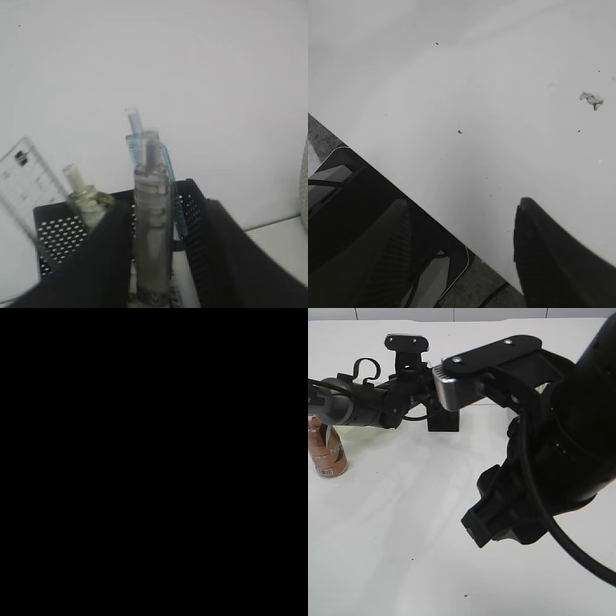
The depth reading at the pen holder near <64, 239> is 15.6 centimeters.
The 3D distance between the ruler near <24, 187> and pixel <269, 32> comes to 60.8 centimeters.
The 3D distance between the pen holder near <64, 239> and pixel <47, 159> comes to 19.8 centimeters.
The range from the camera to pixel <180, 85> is 47.4 centimeters.
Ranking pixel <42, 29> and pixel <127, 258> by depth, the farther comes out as pixel <42, 29>.
